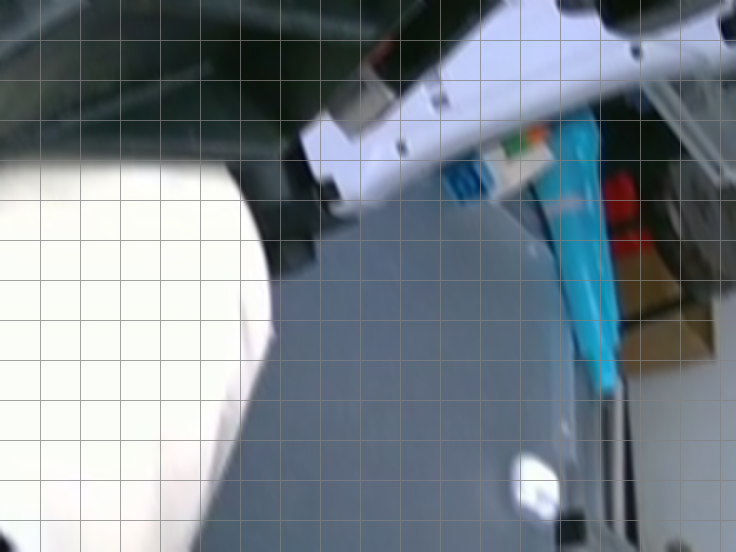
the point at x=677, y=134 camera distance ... 157.3 cm.
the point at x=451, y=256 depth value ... 98.1 cm.
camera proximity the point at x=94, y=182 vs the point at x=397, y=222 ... The point at x=94, y=182.
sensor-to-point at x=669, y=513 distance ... 291.7 cm.
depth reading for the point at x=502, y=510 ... 92.0 cm.
